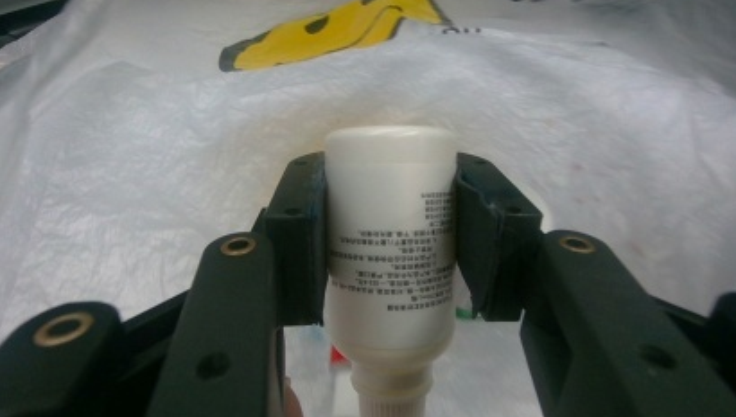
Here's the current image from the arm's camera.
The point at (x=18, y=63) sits 28.5 centimeters from the camera.
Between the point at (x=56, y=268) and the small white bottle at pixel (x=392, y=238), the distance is 17.8 centimeters.
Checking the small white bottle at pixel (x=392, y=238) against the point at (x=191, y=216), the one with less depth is the small white bottle at pixel (x=392, y=238).
